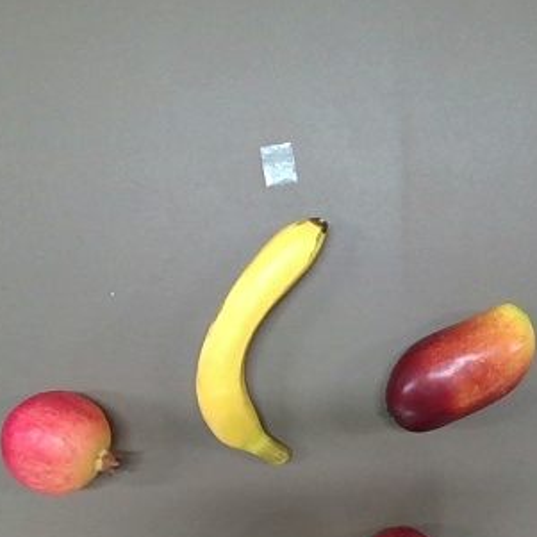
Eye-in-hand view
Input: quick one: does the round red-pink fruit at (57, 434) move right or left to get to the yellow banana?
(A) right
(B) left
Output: (A)
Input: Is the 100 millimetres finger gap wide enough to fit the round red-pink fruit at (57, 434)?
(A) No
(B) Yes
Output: (B)
